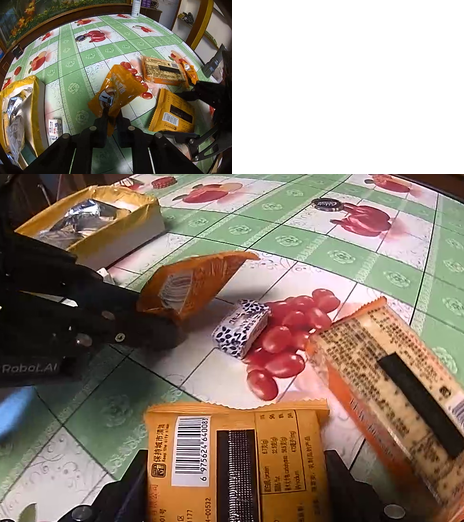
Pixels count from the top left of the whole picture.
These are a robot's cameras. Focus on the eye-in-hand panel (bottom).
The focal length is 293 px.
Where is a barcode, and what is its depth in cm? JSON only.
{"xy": [191, 452], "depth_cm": 10.7}
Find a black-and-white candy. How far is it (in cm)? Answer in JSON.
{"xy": [242, 332], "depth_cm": 15.4}
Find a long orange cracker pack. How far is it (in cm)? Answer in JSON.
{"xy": [408, 394], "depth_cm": 11.5}
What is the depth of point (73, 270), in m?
0.139
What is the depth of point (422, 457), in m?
0.099
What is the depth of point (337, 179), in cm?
34.3
